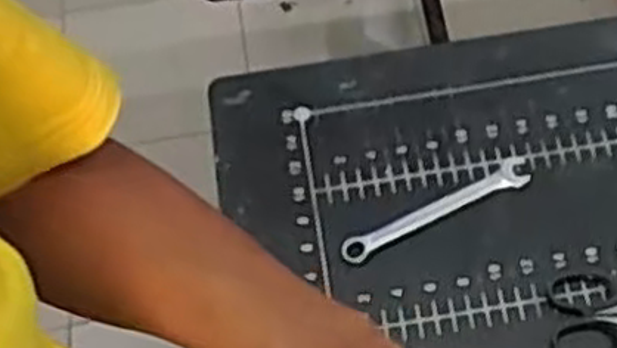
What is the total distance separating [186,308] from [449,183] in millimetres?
260

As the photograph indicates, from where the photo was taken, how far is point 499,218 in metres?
0.63

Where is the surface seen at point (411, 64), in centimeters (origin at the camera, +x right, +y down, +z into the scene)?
(7.0, -7.5, 70.7)

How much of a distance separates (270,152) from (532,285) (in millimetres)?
193

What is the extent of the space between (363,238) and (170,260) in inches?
8.04

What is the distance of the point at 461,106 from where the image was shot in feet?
2.25

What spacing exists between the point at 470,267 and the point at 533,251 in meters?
0.04

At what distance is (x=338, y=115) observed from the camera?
27.48 inches

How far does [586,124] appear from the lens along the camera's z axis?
2.193ft

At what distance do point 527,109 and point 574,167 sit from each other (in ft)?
0.17

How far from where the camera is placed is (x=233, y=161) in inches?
27.01

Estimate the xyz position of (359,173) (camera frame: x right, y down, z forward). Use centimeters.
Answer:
(3.3, 0.0, 66.6)

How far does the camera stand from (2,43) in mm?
381

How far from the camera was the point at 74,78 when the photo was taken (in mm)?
431

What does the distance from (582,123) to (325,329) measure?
32.0 cm

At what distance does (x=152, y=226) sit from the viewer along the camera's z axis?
0.46 metres

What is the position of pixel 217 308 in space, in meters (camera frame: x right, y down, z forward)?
(-0.037, 0.055, 0.432)

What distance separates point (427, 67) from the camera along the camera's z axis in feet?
2.31
